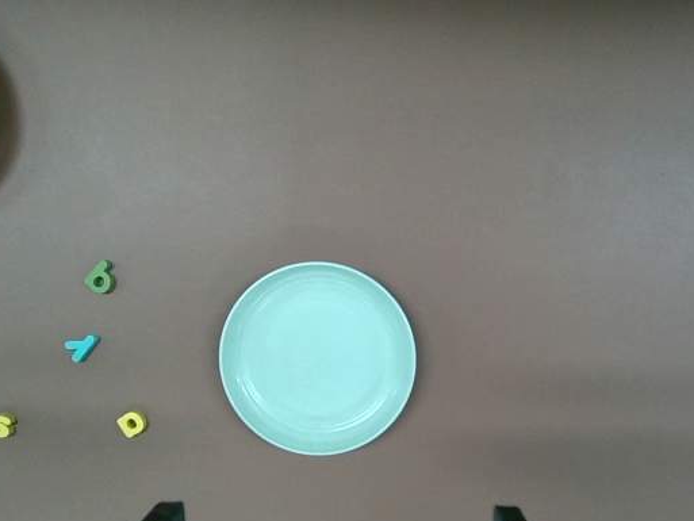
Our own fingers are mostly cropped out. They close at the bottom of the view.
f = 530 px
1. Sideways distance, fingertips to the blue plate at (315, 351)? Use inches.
left by 2.0 inches
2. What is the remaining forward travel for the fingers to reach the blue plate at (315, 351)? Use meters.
0.385 meters
